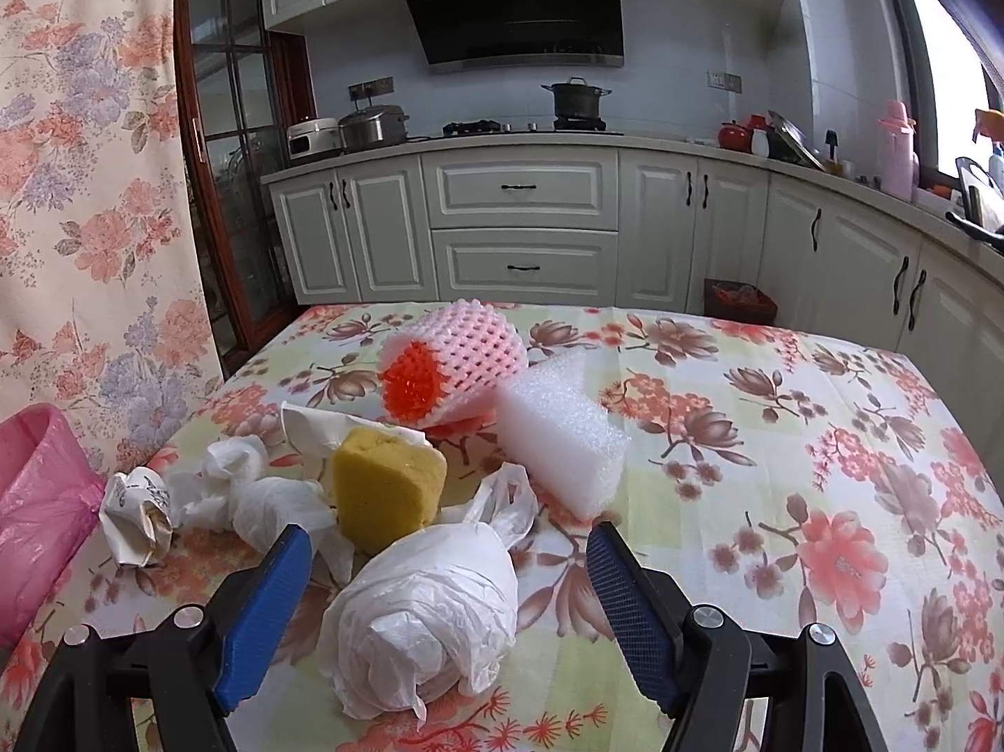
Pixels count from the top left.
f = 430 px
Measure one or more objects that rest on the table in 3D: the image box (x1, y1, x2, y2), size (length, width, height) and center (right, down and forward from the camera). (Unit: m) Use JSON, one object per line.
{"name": "crumpled white paper", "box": [317, 464, 539, 722], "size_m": [0.137, 0.060, 0.076], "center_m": [-0.013, 0.082, 0.155]}

